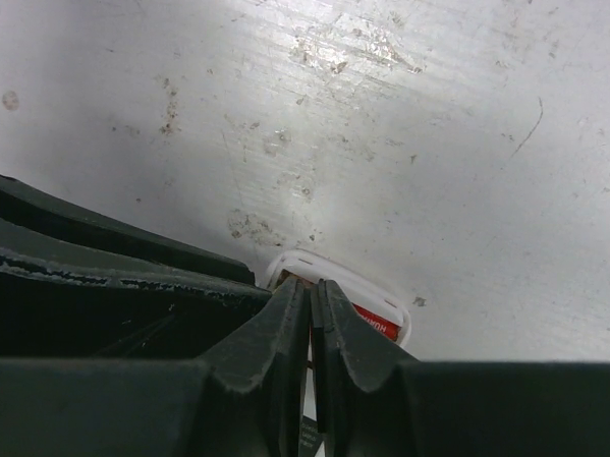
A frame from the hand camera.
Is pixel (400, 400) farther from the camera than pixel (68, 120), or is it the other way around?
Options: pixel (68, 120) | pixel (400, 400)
pixel (68, 120)
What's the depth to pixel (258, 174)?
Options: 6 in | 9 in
6 in
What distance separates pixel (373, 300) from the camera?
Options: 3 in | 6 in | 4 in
6 in
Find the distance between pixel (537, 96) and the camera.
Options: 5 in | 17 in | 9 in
5 in
